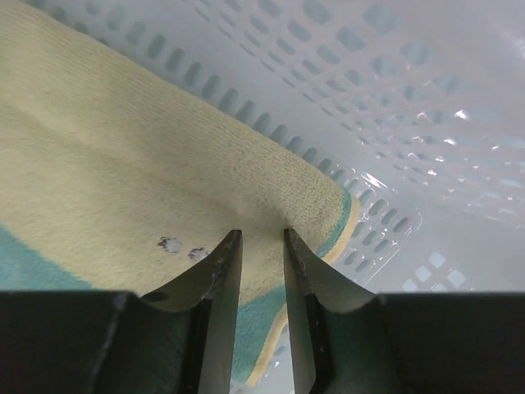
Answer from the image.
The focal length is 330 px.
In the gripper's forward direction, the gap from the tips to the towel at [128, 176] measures 2 cm.
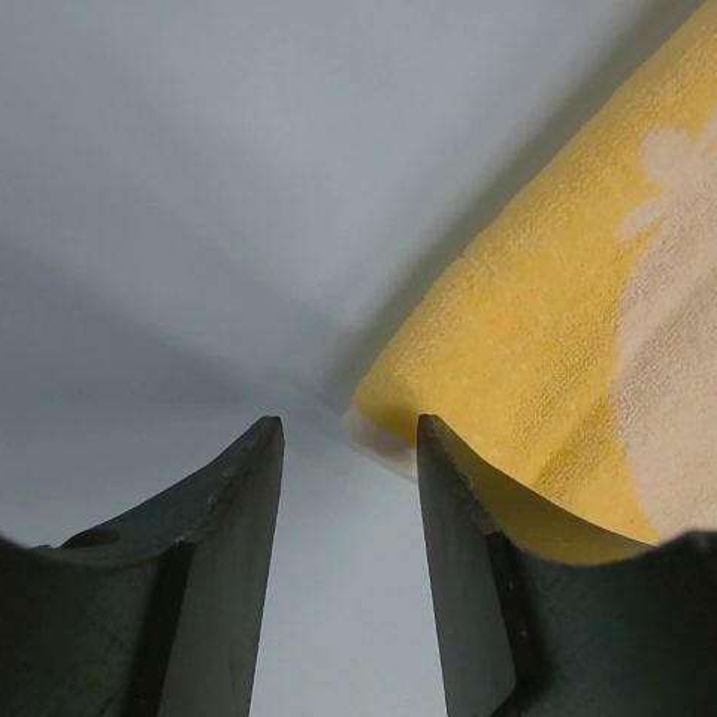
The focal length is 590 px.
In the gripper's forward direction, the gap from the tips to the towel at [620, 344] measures 4 cm.
